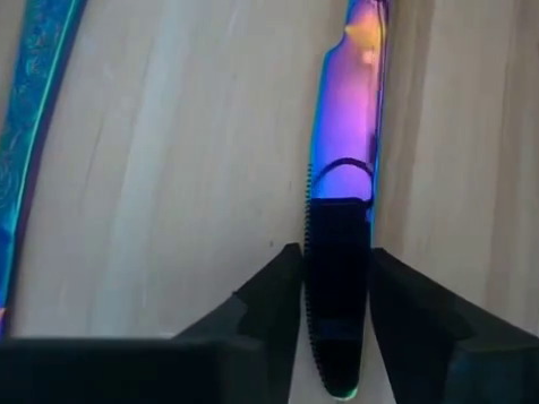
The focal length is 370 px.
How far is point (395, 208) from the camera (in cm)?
11.2
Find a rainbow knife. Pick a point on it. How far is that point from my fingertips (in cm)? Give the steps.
Where the fingertips would meet: pixel (339, 267), depth ≈ 10.9 cm
Rainbow knife: pixel (345, 129), depth ≈ 10.5 cm
Forward = object depth - fingertip depth = 10.5 - 10.9 = -0.4 cm
Right of the fingertips ≈ 0.2 cm
Down from the fingertips ≈ -4.0 cm
Straight-line distance = √(forward² + right² + down²) = √((-0.4)² + 0.2² + (-4.0)²) = 4.0 cm
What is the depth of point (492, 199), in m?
0.114
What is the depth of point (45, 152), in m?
0.111
